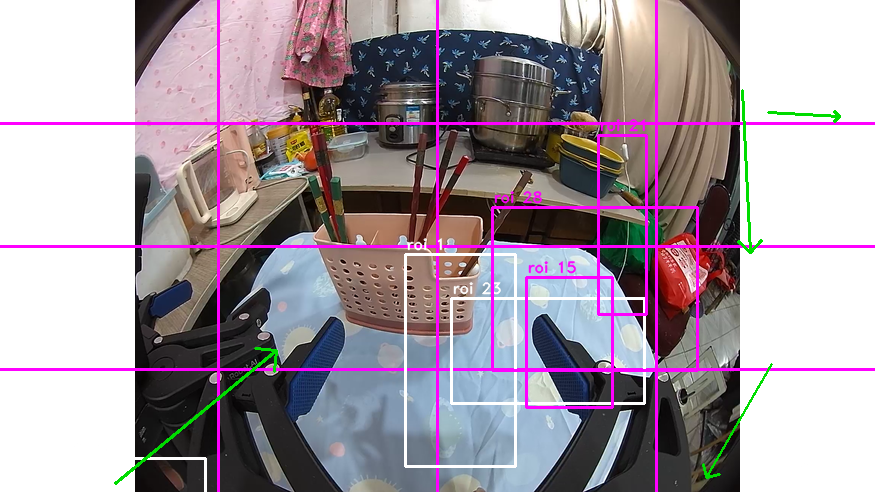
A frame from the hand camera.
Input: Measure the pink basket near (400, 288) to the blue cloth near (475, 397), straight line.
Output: Approximately 0.158 metres.
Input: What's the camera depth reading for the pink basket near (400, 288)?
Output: It's 0.254 metres away.
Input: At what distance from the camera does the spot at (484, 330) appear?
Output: I'd say 0.309 metres.
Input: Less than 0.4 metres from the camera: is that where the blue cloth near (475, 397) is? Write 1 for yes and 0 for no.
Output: 1
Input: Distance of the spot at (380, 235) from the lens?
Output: About 0.288 metres from the camera.
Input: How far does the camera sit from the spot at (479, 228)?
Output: The camera is 0.260 metres from the spot at (479, 228).
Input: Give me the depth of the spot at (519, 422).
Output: It's roughly 0.208 metres from the lens.
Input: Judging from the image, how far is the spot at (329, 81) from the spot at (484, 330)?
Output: Just about 1.175 metres.
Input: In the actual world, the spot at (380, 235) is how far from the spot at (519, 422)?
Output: I'd say 0.284 metres.
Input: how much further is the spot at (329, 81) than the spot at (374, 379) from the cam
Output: By about 0.524 metres.
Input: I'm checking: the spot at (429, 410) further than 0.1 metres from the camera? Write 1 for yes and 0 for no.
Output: 1
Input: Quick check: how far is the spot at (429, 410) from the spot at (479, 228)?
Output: They're about 0.218 metres apart.
